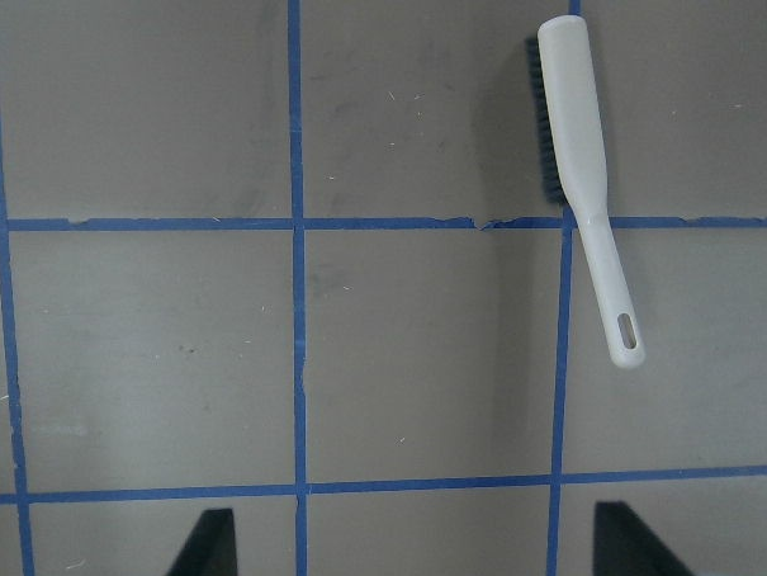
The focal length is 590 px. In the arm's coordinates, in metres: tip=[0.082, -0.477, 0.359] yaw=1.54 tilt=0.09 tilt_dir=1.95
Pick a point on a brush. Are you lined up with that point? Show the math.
Brush: at (571, 136)
Where the gripper would land: (349, 345)
Offset right in the picture ≈ 0.175 m
Offset up in the picture ≈ 0.165 m
Picture right, in the arm's axes = (cos(yaw), sin(yaw)) = (cos(1.54), sin(1.54)) = (0.031, 1.000)
Picture up, in the arm's axes = (-sin(yaw), cos(yaw)) = (-1.000, 0.031)
Move = offset right × picture right + offset up × picture up = 0.175 × (0.031, 1.000) + 0.165 × (-1.000, 0.031) = (-0.160, 0.180) m
Target = tip + move = (0.082, -0.477) + (-0.160, 0.180) = (-0.078, -0.297) m
Distance to move = √((-0.160)² + 0.180²) = 0.241 m
Lined up (within 0.02 m)? 0.241 ≥ 0.02, so no
